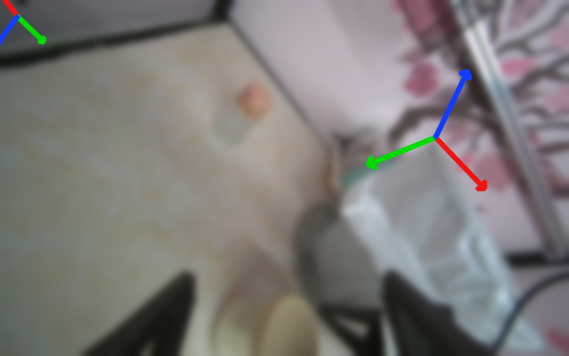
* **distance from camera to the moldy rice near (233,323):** 23.0 cm.
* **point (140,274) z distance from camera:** 22.7 cm.
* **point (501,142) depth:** 54.4 cm.
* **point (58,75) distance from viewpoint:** 24.1 cm.
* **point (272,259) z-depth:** 35.5 cm.
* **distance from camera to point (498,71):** 42.8 cm.
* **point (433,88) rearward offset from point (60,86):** 27.9 cm.
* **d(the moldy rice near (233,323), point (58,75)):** 35.1 cm.
